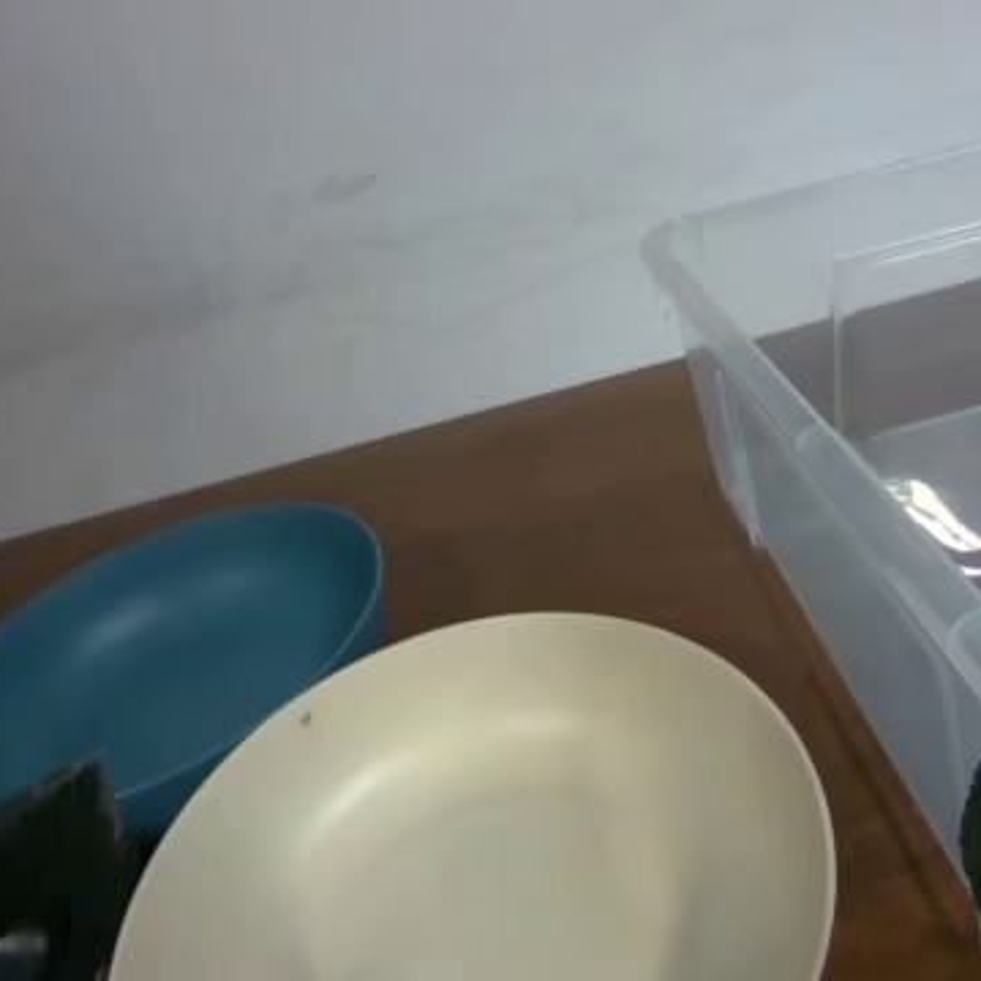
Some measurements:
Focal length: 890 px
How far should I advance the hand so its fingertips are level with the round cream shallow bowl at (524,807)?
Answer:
0.162 m
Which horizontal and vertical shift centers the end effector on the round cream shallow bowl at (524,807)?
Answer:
0.010 m left and 0.166 m down
